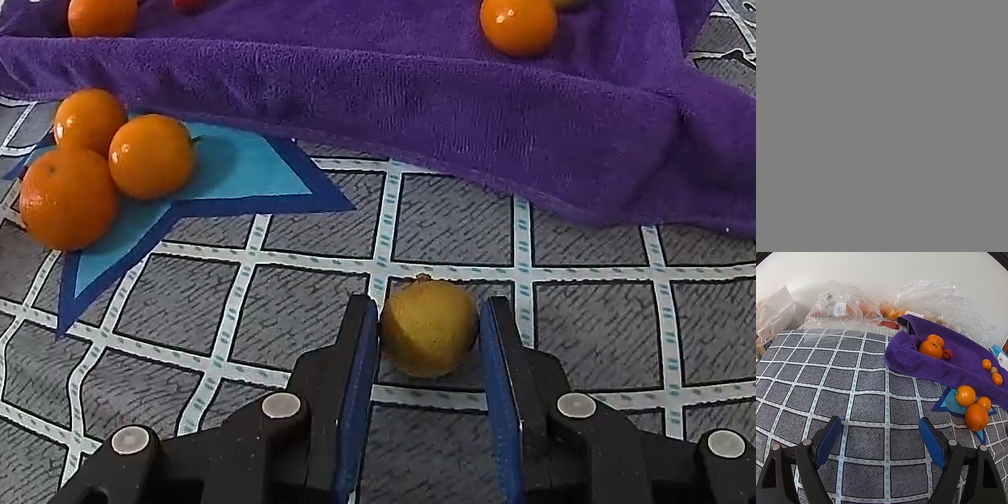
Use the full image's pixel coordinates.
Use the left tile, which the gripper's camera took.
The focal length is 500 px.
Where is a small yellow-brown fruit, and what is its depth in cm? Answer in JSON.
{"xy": [427, 331], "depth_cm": 11.3}
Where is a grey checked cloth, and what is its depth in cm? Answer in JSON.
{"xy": [703, 363], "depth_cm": 12.0}
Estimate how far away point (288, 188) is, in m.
0.169
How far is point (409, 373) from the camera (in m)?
0.116
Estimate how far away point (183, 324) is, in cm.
13.4
